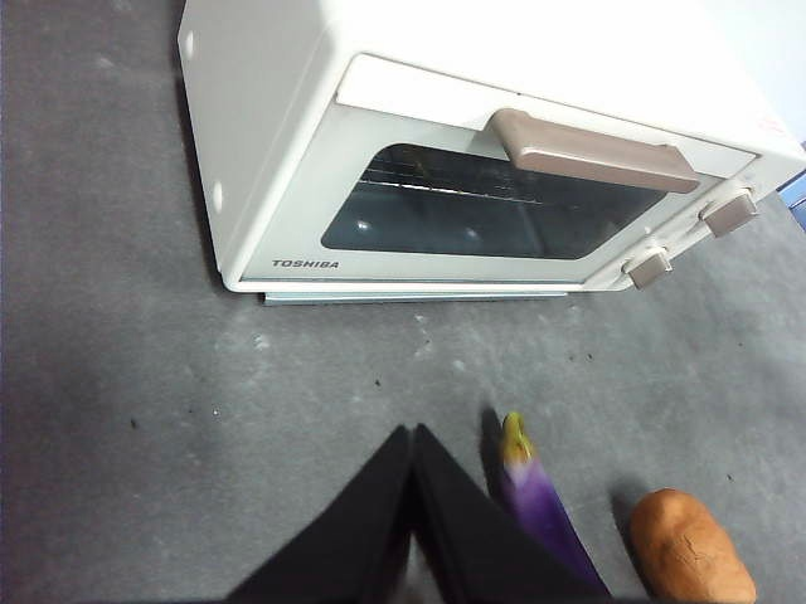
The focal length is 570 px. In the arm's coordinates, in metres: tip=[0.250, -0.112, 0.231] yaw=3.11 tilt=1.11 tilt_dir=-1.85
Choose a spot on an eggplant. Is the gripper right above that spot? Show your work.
Eggplant: pixel (542, 496)
Going straight down, the gripper lands: below the image
Error right in the image ≈ 0.188 m
Error up in the image ≈ 0.086 m
Image right, in the arm's axes = (cos(yaw), sin(yaw)) = (cos(3.11), sin(3.11)) = (-1.000, 0.032)
Image up, in the arm's axes = (-sin(yaw), cos(yaw)) = (-0.032, -1.000)
Move = error right × image right + error up × image up = 0.188 × (-1.000, 0.032) + 0.086 × (-0.032, -1.000) = (-0.191, -0.080) m
New position = tip + move = (0.250, -0.112) + (-0.191, -0.080) = (0.059, -0.192) m
Length of the move = √((-0.191)² + (-0.080)²) = 0.207 m
Lined up (within 0.02 m)? 0.207 ≥ 0.02, so no
